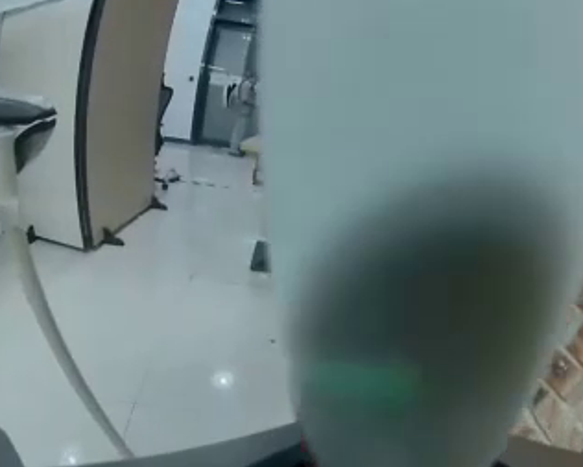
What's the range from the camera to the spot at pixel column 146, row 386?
89.2 centimetres
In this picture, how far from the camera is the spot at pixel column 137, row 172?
208.2 centimetres
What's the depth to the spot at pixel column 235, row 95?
533.8 centimetres
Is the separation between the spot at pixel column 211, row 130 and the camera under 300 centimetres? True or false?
False
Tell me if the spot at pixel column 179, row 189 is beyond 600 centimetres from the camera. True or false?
False
